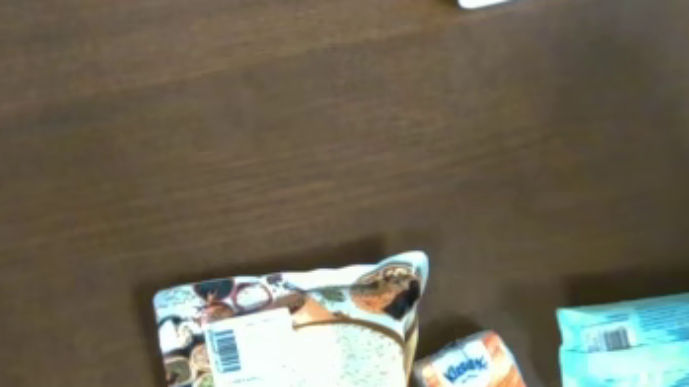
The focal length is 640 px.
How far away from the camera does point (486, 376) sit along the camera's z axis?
1.133 ft

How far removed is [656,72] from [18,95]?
1.337 ft

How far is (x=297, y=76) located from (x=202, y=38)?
0.208 ft

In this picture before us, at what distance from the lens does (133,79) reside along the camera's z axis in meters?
0.395

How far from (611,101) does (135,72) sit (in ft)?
0.999

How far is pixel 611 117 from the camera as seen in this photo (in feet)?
1.404

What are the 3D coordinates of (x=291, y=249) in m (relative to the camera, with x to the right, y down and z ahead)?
(-0.032, 0.034, 0.379)

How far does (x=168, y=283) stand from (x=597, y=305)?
10.20 inches

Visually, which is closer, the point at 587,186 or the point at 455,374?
the point at 455,374

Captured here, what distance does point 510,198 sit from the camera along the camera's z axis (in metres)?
0.405

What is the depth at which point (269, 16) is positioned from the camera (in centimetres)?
41.7

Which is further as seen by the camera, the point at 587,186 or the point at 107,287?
the point at 587,186

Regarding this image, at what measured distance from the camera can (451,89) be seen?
41.9 cm

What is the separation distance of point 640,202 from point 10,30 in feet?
1.334

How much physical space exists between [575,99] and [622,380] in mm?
182

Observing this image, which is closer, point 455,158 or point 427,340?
point 427,340

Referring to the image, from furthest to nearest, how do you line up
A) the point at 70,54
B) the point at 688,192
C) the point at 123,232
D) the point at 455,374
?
the point at 688,192
the point at 70,54
the point at 123,232
the point at 455,374

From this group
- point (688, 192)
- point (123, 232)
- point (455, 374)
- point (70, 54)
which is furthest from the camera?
point (688, 192)

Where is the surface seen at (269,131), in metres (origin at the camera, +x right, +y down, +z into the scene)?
(-0.046, -0.037, 0.397)

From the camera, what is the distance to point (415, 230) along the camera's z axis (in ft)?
1.284

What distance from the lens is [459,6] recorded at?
1.429ft

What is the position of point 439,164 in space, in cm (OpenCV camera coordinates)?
(5.8, -1.7, 40.5)

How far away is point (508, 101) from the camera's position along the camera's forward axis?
422mm
